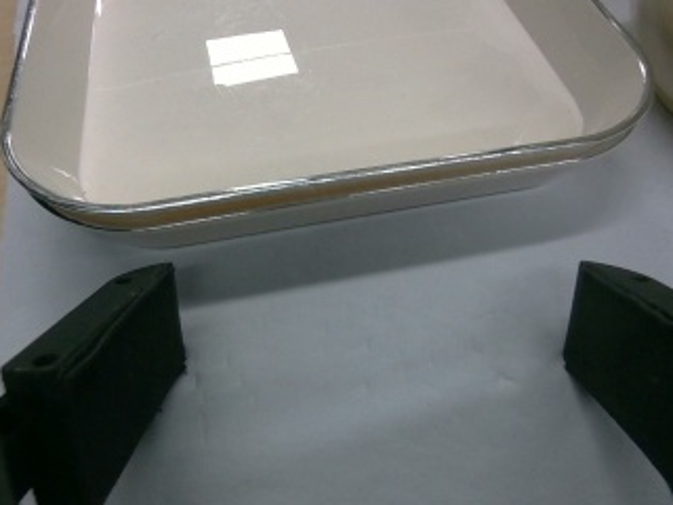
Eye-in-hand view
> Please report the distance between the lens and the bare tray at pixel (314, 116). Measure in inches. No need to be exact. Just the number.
5
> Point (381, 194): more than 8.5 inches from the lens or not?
no
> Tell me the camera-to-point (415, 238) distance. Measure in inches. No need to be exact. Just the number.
5
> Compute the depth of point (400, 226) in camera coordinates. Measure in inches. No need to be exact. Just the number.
5
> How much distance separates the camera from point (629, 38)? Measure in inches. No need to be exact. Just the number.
5
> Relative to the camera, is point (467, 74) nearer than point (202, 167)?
no
